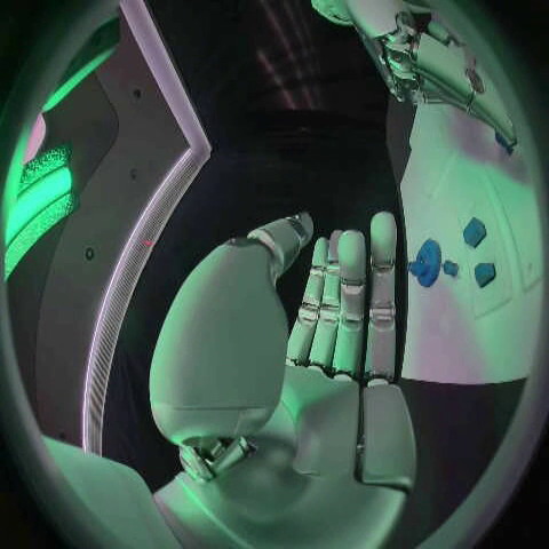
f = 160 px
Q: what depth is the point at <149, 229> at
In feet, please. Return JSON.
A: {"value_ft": 3.7}
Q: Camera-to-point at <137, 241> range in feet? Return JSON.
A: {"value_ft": 3.4}
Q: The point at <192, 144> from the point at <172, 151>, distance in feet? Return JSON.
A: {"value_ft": 0.8}
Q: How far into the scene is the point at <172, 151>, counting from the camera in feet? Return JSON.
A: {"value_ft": 4.0}
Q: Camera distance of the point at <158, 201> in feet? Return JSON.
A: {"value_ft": 3.9}
